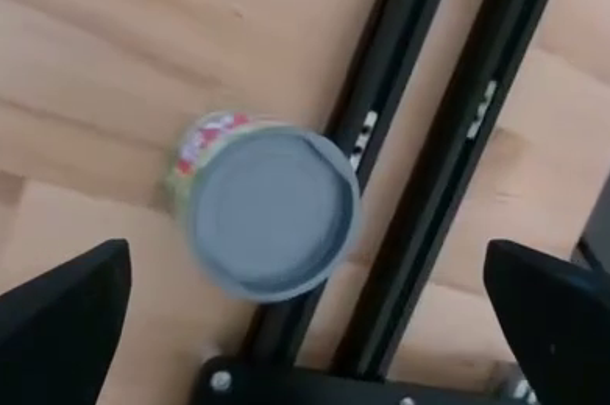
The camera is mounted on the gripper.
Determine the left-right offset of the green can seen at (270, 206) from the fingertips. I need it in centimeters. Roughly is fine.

left by 1 centimeter

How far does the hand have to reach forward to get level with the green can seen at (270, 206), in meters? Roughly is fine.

0.08 meters

